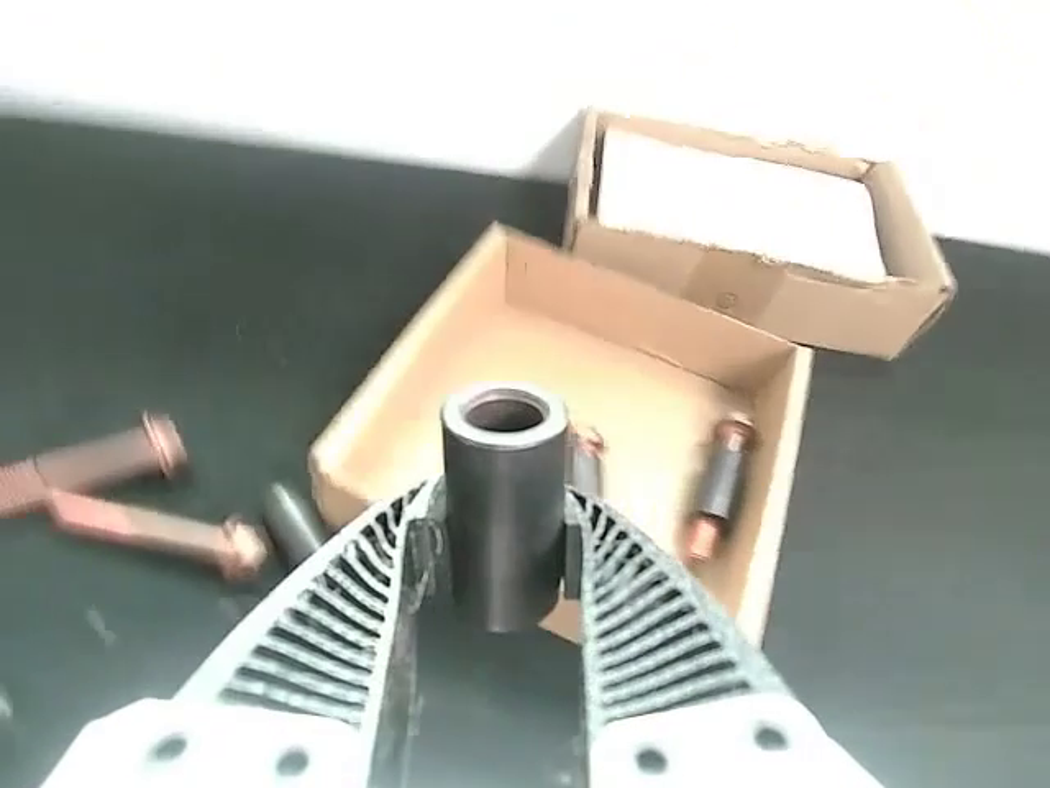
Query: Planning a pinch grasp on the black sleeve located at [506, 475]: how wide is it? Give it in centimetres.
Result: Approx. 1.8 cm.
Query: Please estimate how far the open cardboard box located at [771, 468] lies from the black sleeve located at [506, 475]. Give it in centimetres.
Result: Approx. 20.6 cm.
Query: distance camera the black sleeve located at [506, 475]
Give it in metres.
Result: Approx. 0.110 m.
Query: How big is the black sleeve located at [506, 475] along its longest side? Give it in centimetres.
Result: Approx. 4.1 cm.
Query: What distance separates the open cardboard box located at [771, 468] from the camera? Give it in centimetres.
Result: Approx. 28.9 cm.
